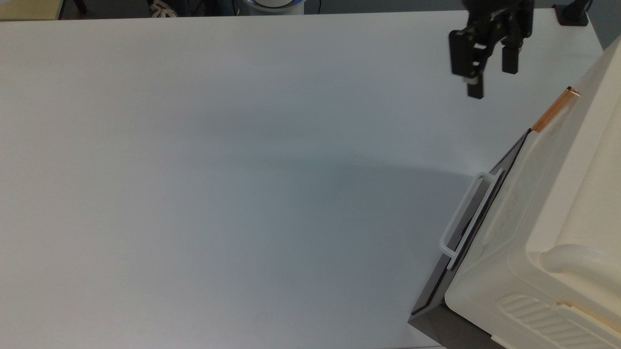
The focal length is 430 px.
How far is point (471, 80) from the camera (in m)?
0.567
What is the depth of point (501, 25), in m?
0.534
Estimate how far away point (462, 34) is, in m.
0.518
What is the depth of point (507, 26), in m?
0.556
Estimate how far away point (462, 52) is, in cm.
53.0
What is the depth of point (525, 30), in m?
0.583
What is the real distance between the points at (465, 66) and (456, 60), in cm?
1.9
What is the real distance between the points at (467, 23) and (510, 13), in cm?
5.6
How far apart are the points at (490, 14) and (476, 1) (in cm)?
2.9
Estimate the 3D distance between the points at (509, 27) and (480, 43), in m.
0.043
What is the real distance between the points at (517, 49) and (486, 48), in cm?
8.3
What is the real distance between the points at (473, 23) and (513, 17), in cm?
5.5
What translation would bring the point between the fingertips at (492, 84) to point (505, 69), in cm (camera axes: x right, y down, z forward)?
2.5, -2.3, 1.2
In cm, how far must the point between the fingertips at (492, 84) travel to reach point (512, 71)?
3.7
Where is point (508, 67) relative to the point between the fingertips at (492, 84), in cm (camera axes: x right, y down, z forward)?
2.6, -2.6, 0.7
